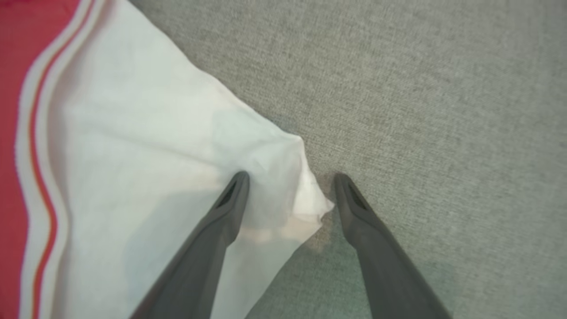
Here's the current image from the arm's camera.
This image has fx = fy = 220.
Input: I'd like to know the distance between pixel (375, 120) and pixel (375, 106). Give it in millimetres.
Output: ~6mm
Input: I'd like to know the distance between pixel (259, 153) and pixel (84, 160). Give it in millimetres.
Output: ~74mm
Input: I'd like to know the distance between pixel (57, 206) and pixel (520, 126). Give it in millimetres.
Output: ~217mm
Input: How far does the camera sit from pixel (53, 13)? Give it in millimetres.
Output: ~83mm
